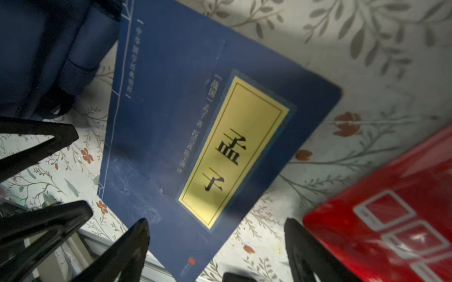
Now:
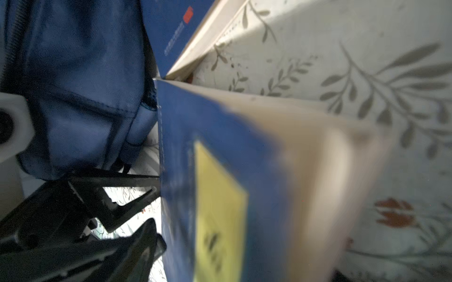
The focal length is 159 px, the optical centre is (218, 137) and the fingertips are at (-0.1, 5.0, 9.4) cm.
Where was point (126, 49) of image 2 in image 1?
out of view
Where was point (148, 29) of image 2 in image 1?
out of view
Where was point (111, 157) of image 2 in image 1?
[44, 80]
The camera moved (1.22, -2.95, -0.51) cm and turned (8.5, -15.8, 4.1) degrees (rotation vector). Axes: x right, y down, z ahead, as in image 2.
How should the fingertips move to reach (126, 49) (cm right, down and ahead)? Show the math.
Same point in image 1: out of view, so can't triangulate
Depth by eye ≈ 12.5 cm
Right of the camera ≈ -7.3 cm
Down from the camera ≈ -6.5 cm
Offset = (right, down, depth) − fingertips = (-7.3, -6.5, 12.5) − (-0.1, 5.0, 9.4) = (-7.2, -11.5, 3.1) cm
Between the fingers? no
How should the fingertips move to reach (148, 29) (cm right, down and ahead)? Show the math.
Same point in image 1: out of view, so can't triangulate
Depth by eye ≈ 11.6 cm
Right of the camera ≈ -5.1 cm
Down from the camera ≈ -7.4 cm
Offset = (right, down, depth) − fingertips = (-5.1, -7.4, 11.6) − (-0.1, 5.0, 9.4) = (-5.0, -12.4, 2.2) cm
Between the fingers? no
